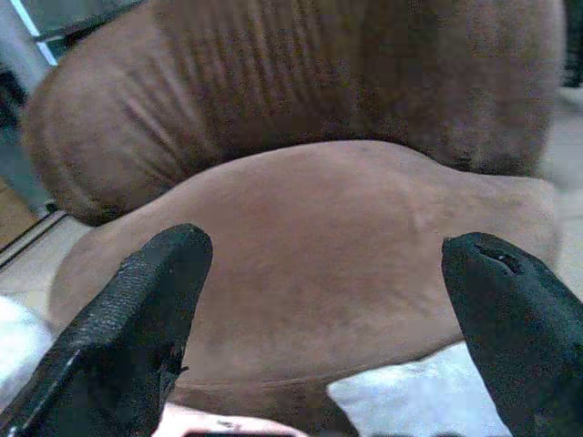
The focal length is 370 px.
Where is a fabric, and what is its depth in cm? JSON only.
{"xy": [185, 86], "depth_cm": 74.6}
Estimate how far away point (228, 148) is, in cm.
80.0
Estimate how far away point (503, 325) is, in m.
0.074
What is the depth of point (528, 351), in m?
0.067
